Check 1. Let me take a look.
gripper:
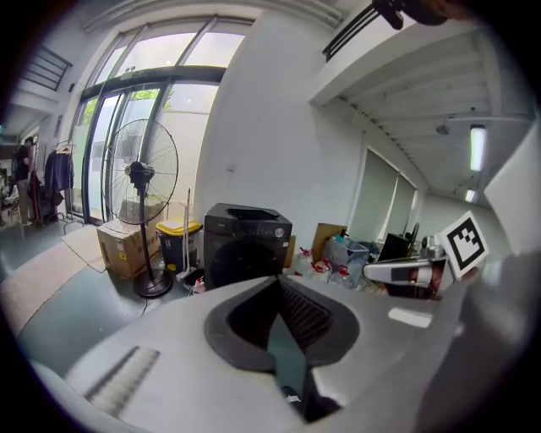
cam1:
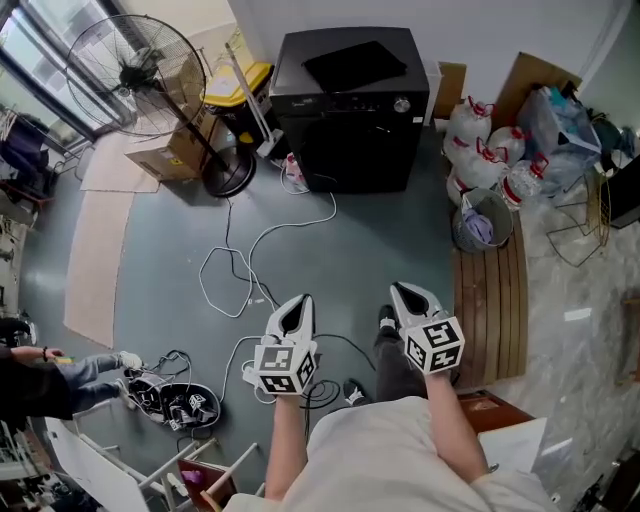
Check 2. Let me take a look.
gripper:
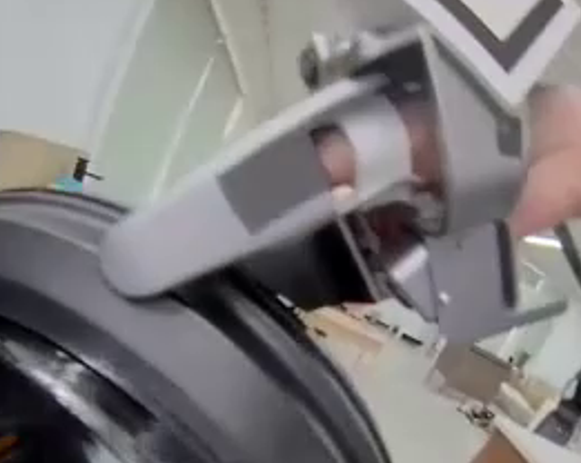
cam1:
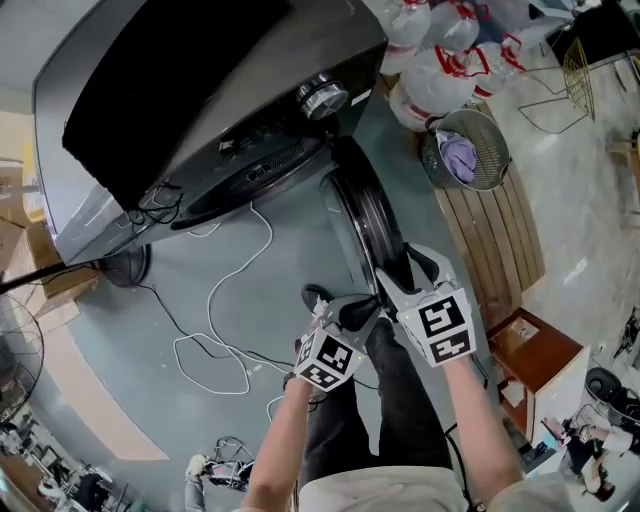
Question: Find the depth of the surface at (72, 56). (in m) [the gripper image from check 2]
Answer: 1.28

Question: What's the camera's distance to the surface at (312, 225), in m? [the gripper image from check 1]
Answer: 1.81

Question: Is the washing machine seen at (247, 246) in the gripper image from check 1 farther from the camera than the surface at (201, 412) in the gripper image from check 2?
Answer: Yes.

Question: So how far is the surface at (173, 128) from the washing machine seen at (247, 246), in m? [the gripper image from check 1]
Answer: 1.90

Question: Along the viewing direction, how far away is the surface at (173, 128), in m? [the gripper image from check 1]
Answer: 1.28

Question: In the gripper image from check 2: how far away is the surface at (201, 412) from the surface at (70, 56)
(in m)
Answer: 1.68

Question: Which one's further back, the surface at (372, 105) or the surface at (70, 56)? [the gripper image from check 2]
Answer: surface at (70, 56)

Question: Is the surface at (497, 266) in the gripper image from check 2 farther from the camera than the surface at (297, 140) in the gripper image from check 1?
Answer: No.

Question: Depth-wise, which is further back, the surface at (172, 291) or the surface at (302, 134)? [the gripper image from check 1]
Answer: surface at (302, 134)

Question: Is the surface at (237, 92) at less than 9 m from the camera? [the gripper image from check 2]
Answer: Yes.

